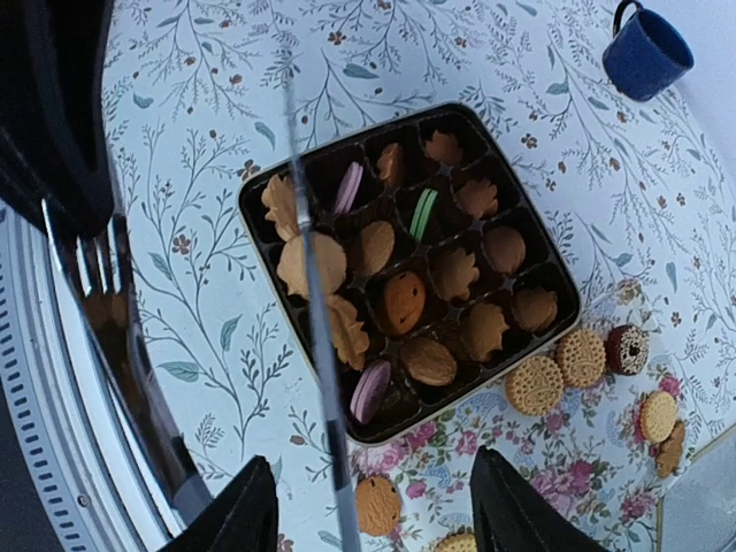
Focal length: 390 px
Input: Does the point at (171, 535) fall at a range of less than 140 mm from the camera? Answer in JSON.
Output: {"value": true}
Input: Does the point at (605, 248) fall at a range of less than 100 mm from the camera? Answer in JSON.
Output: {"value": false}
Input: Does the point at (407, 92) fall at a range of less than 230 mm from the camera? Answer in JSON.
Output: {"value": false}
Input: Does the point at (633, 139) fall at a range of less than 700 mm from the camera? Answer in JSON.
Output: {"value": true}
Input: Does the point at (409, 487) fall at a range of less than 470 mm from the camera? Answer in JSON.
Output: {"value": true}
Input: Does the point at (331, 123) fall at a range of less than 640 mm from the camera? Answer in JSON.
Output: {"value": true}
